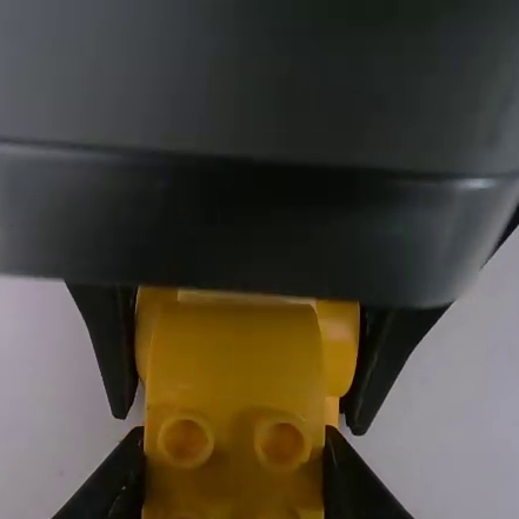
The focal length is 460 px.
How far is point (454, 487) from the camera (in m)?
0.13
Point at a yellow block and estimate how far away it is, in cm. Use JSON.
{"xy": [240, 370], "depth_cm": 8.6}
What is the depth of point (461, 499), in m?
0.13
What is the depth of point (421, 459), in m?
0.14
